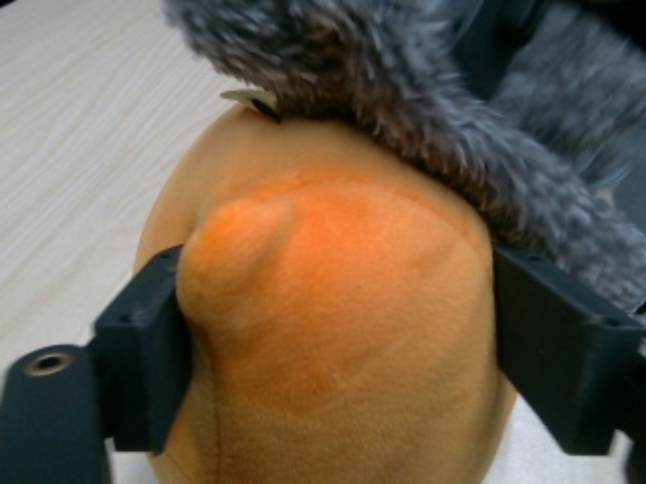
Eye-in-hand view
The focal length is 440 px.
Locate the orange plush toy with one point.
(332, 263)
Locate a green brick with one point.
can't see any green brick
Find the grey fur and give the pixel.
(400, 91)
